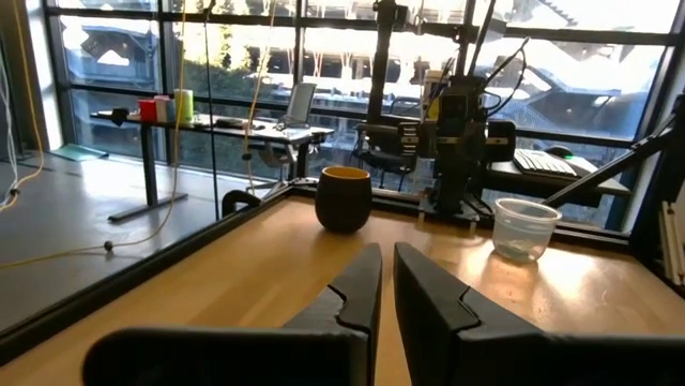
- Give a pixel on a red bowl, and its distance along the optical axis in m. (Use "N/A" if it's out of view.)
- N/A
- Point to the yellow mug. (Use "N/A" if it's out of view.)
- column 343, row 198
